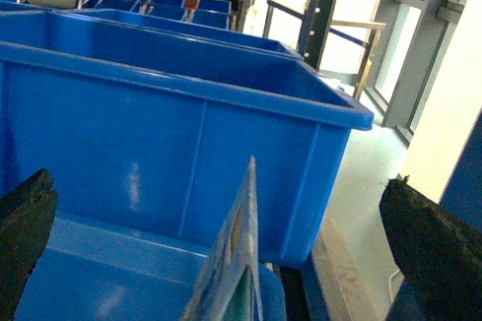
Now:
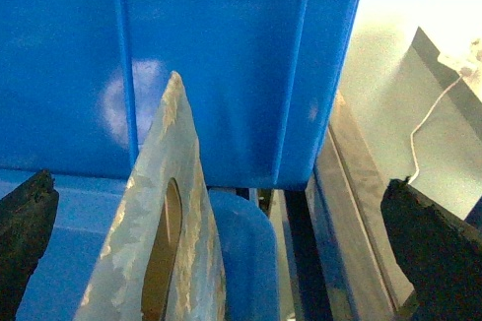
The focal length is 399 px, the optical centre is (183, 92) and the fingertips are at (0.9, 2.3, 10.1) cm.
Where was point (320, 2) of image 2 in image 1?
[324, 134]
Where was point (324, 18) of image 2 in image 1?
[326, 145]
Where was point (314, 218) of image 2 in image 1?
[308, 290]
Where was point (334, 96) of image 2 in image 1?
[327, 205]
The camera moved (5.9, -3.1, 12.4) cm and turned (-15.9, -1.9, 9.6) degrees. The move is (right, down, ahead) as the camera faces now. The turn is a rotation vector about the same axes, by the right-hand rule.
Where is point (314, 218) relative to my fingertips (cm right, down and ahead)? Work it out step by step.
Same point in image 1: (308, 290)
Lens distortion: small
Corrected for the turn = (308, 290) rotated by (15.9, 1.9, -9.6) degrees = (332, 146)
Shift in y = 146 − 218 = -72 px
Pixels from centre = 146 − 92 = 54 px
Depth = (focal length × move down − pixels from centre × move ahead) ÷ shift = (399 × (-3.1) − 54 × 12.4) ÷ (-72) = (-1236.9 − 669.6) ÷ (-72) = -1906.5 ÷ (-72) = 26.5 cm
Right of the camera = (x − centre x) × depth ÷ focal length = (314 − 183) × 26.5 ÷ 399 = 8.7 cm
Down from the camera = (y − centre y) × depth ÷ focal length = (218 − 92) × 26.5 ÷ 399 = 8.4 cm
From the fingertips = (right, down, depth) − fingertips = (8.7, 8.4, 26.5) − (0.9, 2.3, 10.1) = (7.8, 6.1, 16.4) cm
Between the fingers? no
